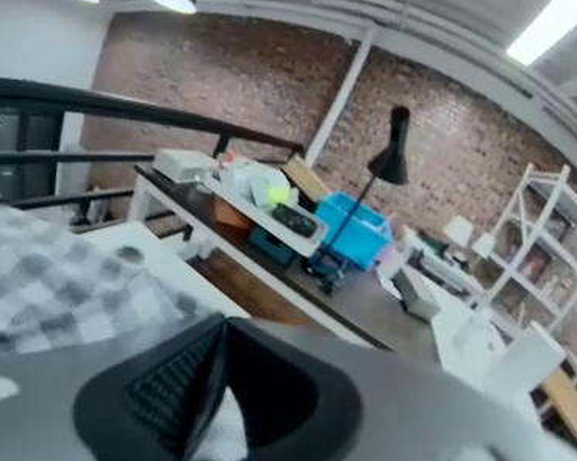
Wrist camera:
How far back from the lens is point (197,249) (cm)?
It's 164.9 cm away.

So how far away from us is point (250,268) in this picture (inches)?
Roughly 26.5 in.

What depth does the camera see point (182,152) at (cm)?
84.3 cm from the camera.

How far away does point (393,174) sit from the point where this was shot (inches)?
Somewhere near 26.5 in.

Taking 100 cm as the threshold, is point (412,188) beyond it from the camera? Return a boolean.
true

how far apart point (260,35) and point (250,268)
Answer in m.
roughly 3.355 m

